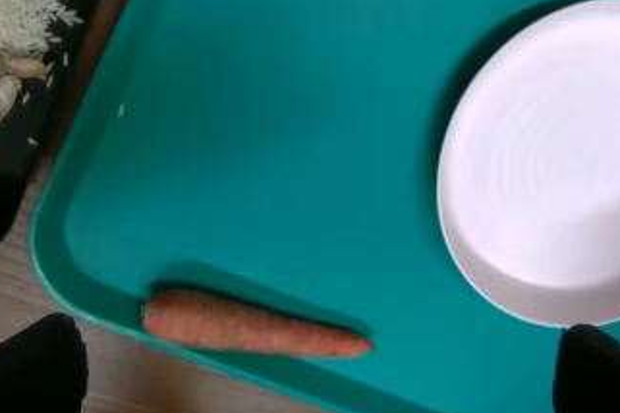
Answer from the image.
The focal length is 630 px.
Would cropping away the right half of the photo leave the white bowl at [601, 147] in it? Return JSON.
Answer: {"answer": "no"}
If the gripper visits the orange carrot at [197, 319] and then comes home, is the homeward part of the trip rightward as seen from the wrist camera? Return JSON.
Answer: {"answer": "yes"}
